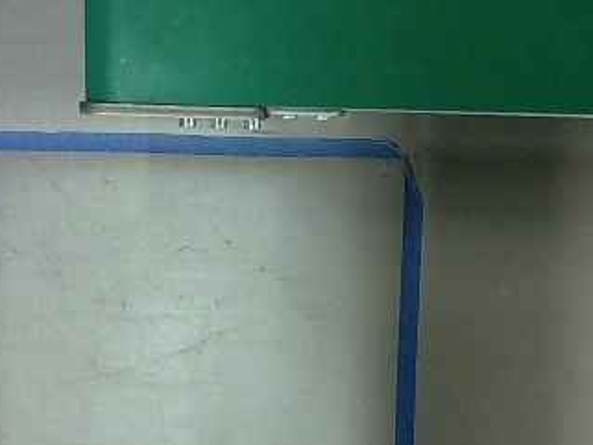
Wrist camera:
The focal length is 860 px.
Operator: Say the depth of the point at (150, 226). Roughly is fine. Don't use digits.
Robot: Four hundred fifty millimetres.
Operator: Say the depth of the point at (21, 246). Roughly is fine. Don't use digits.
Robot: Four hundred fifty-five millimetres.
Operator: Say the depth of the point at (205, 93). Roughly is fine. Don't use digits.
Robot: Three hundred sixty-nine millimetres.
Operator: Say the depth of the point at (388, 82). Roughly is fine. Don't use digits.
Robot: Three hundred sixty-four millimetres.
